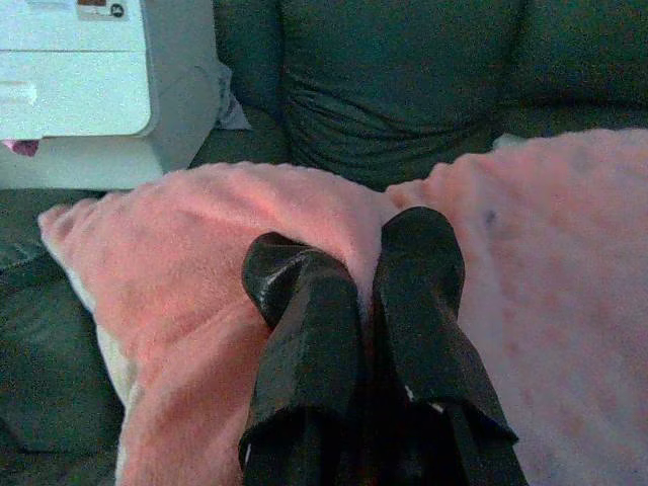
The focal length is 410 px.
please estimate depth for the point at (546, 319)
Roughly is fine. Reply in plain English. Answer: I'd estimate 11 centimeters.
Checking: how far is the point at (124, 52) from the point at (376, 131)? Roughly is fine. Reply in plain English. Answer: Around 53 centimeters, point to point.
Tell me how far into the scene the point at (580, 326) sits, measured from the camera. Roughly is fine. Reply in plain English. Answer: 11 centimeters, roughly.
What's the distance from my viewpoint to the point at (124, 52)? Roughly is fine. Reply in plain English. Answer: 40 centimeters or so.
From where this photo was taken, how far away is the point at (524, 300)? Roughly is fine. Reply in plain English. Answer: About 12 centimeters from the camera.
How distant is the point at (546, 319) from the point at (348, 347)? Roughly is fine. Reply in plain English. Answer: Roughly 8 centimeters.
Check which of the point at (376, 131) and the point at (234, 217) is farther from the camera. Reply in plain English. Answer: The point at (376, 131) lies farther out.
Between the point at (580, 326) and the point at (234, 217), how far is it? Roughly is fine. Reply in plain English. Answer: Best guess: 10 centimeters.
